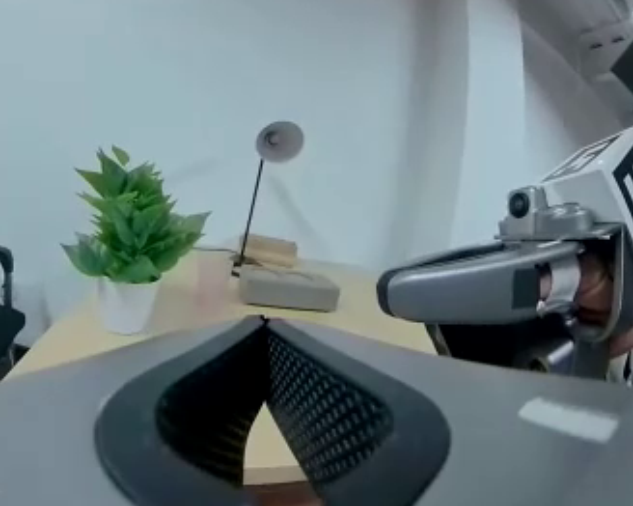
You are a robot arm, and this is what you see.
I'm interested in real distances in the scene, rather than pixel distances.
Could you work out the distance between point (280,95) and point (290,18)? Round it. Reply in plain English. A string stretched from point (280,95) to point (290,18) would measure 15 inches.
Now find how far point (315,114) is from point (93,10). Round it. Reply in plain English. A string stretched from point (93,10) to point (315,114) would measure 42 inches.
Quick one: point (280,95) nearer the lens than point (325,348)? No.
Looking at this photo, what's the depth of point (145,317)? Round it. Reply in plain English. From the viewpoint of this photo, point (145,317) is 17 inches away.
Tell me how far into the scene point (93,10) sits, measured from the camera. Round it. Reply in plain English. In camera coordinates, point (93,10) has a depth of 26 inches.
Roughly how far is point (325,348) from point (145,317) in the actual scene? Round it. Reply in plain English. Measured point to point, point (325,348) and point (145,317) are 17 inches apart.
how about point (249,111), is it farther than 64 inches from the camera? No.
